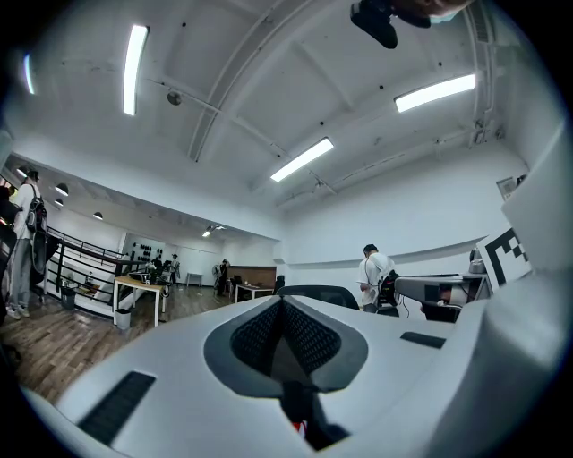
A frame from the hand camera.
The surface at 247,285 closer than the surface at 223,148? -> nope
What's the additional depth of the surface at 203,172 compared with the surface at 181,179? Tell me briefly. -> 0.37 m farther.
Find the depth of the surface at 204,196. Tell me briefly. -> The camera is 2.65 m from the surface at 204,196.
